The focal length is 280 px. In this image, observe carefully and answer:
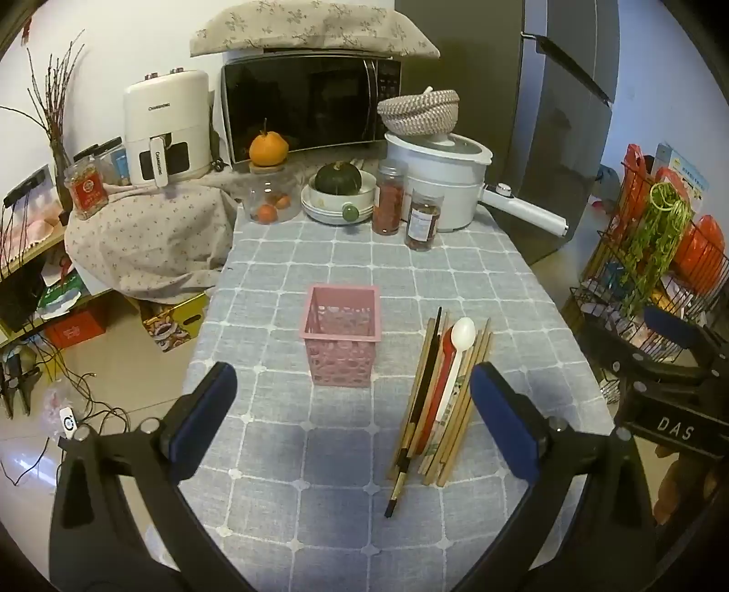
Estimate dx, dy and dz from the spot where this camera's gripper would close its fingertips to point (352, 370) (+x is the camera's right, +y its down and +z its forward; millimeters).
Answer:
(1, 56, 163)

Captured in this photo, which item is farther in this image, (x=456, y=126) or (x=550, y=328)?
(x=456, y=126)

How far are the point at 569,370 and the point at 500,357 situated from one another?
4.46 inches

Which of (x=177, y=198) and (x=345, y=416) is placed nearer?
(x=345, y=416)

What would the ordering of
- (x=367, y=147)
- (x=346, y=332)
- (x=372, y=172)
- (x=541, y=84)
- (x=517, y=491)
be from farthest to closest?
(x=372, y=172)
(x=367, y=147)
(x=541, y=84)
(x=346, y=332)
(x=517, y=491)

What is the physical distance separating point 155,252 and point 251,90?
447 mm

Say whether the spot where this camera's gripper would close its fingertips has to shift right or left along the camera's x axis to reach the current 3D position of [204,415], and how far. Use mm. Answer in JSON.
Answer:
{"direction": "left", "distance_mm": 49}

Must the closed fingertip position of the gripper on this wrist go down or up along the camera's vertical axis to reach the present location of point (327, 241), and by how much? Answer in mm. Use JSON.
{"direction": "up", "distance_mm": 125}

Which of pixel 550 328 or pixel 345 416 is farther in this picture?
pixel 550 328

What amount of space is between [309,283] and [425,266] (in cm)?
20.5

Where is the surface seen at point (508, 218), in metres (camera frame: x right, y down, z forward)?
(0.429, -0.189, 0.670)

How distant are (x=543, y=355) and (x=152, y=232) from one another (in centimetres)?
82.7

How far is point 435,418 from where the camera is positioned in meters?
0.276

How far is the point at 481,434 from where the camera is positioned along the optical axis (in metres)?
0.256

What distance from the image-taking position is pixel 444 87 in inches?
26.07

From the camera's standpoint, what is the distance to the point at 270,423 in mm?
284

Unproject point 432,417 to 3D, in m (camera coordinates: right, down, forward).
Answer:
(0.088, 0.144, 0.276)

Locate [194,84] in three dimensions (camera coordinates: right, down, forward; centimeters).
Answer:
(-38.1, -49.0, 46.3)

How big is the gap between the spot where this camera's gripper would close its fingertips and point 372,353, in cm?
14.7

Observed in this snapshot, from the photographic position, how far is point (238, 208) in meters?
0.653

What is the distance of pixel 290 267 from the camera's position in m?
0.497

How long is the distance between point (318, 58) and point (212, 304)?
575 mm

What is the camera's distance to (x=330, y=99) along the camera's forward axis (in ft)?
1.838

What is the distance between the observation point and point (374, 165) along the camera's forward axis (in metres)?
0.746

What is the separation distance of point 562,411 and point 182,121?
0.890 metres

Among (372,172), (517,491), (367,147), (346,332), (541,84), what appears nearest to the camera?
(517,491)

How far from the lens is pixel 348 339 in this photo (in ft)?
0.839
